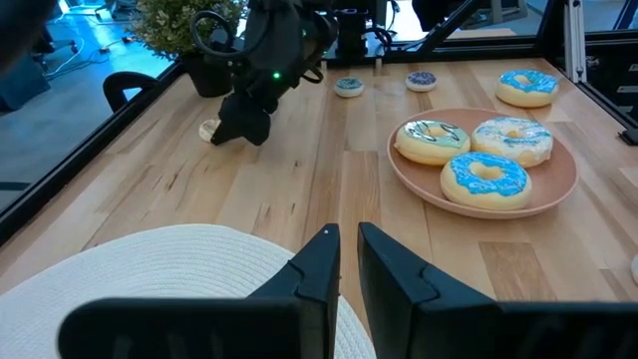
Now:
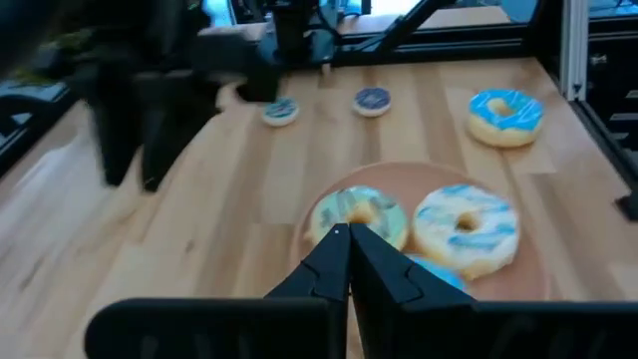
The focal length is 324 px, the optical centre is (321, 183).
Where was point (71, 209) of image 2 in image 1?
[189, 146]
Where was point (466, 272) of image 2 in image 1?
[517, 160]
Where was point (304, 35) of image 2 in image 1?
[361, 37]
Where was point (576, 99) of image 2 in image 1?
[580, 81]
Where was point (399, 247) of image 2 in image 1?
[467, 148]
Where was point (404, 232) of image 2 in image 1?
[468, 140]
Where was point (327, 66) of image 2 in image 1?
[379, 60]
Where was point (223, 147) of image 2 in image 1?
[306, 110]
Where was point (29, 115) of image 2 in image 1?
[139, 89]
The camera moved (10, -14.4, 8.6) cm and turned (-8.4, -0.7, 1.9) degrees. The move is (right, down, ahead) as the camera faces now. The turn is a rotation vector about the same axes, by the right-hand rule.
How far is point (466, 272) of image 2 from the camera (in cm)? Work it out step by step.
Same point in image 1: (517, 160)
Lens distortion: small
Corrected for the turn = (517, 160) rotated by (8.4, 0.7, -1.9) degrees = (525, 104)
Parallax in y = 104 − 272 = -168 px
Pixels from centre = 104 − 183 = -79 px
Depth = (focal length × move down − pixels from centre × move ahead) / parallax = (324 × (-14.4) − (-79) × 8.6) / (-168) = (-4665.6 − (-679.4)) / (-168) = -3986.2 / (-168) = 23.7 cm
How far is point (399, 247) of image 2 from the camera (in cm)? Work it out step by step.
Same point in image 1: (467, 148)
Lens distortion: small
Corrected for the turn = (467, 148) rotated by (8.4, 0.7, -1.9) degrees = (474, 93)
Parallax in y = 93 − 247 = -154 px
Pixels from centre = 93 − 183 = -90 px
Depth = (focal length × move down − pixels from centre × move ahead) / parallax = (324 × (-14.4) − (-90) × 8.6) / (-154) = (-4665.6 − (-774)) / (-154) = -3891.6 / (-154) = 25.3 cm
